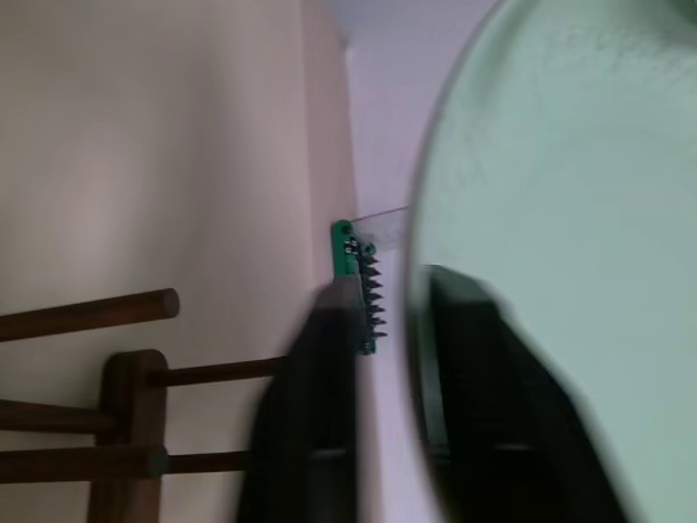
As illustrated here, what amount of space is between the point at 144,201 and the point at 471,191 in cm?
20.1

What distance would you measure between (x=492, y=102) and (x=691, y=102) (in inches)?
3.43

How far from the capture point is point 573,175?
5.80 inches

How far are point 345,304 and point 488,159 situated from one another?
0.224ft

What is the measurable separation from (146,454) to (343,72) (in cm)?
72.4

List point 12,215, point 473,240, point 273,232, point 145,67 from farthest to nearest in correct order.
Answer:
point 273,232 > point 145,67 > point 12,215 > point 473,240

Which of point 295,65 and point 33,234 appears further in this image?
point 295,65

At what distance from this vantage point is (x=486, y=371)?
0.237ft

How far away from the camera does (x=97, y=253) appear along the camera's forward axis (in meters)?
0.233

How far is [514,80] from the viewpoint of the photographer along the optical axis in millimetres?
131

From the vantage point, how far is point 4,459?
134 mm

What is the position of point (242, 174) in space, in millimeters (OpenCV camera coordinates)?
(-80, -66, 387)

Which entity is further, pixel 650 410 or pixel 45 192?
pixel 45 192

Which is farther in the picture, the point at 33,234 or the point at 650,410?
the point at 33,234

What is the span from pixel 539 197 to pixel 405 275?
6.6 centimetres

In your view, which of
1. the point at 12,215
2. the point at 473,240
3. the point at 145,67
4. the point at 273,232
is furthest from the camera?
the point at 273,232

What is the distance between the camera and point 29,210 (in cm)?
20.0

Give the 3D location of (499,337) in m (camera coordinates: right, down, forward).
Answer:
(0.022, 0.011, 0.076)

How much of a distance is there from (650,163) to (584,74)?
0.040 m

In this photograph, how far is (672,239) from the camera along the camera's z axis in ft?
0.536

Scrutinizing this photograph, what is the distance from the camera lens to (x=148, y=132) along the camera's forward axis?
0.281 metres

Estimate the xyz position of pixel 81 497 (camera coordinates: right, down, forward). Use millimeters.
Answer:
(-109, 96, 208)

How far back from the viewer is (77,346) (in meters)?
0.216
